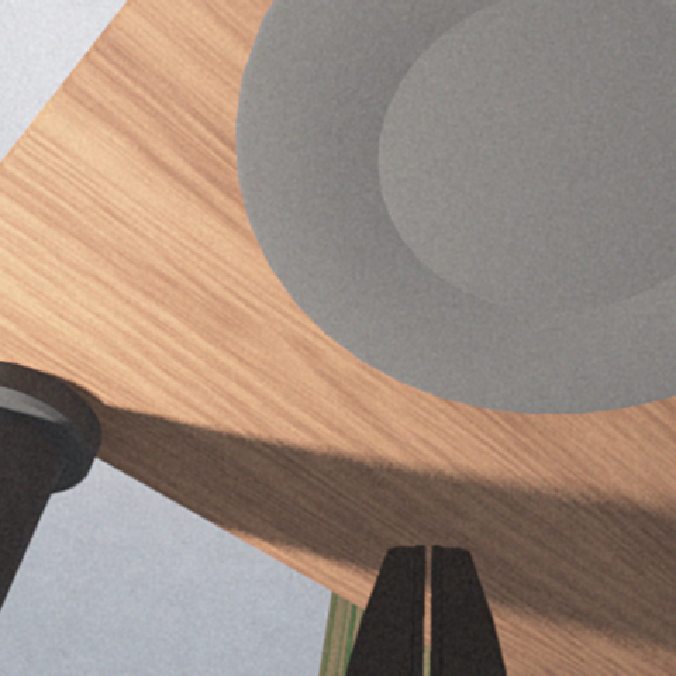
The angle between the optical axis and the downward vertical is 44 deg.
